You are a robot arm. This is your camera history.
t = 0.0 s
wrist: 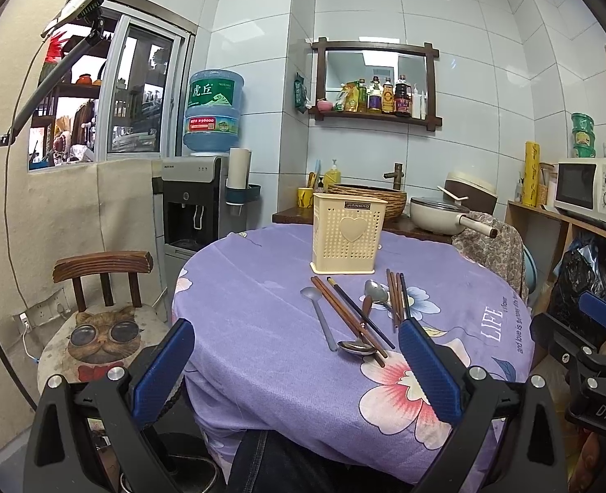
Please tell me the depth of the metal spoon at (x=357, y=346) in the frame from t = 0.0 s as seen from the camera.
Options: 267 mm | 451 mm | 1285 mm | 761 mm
267 mm
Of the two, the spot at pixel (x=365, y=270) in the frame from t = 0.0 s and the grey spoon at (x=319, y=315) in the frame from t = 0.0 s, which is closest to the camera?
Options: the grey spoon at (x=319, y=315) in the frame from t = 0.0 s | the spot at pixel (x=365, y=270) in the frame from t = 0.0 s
the grey spoon at (x=319, y=315) in the frame from t = 0.0 s
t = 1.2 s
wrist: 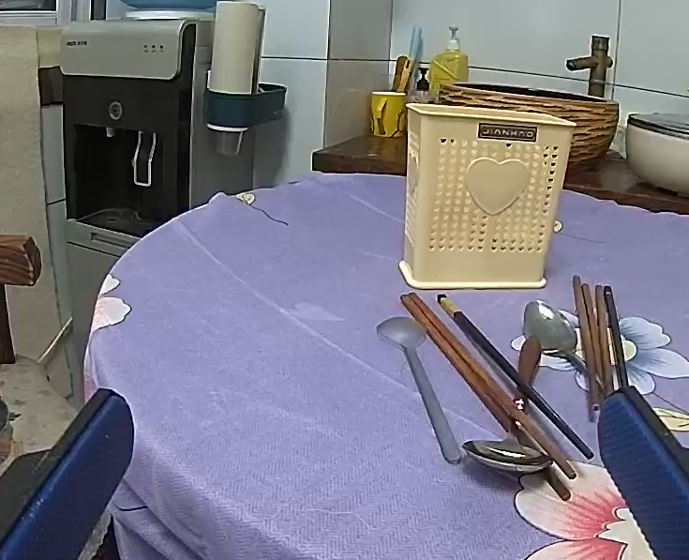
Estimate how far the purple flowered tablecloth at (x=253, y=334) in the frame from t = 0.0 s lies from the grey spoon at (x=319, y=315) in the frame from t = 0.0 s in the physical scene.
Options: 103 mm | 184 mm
103 mm
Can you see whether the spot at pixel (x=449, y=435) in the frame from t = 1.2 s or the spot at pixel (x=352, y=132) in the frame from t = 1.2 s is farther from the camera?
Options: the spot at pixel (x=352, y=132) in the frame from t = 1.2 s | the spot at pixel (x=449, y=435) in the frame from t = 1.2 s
the spot at pixel (x=352, y=132) in the frame from t = 1.2 s
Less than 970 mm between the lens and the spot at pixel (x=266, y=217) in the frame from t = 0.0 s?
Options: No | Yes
No
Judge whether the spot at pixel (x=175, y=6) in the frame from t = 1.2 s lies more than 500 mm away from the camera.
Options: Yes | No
Yes
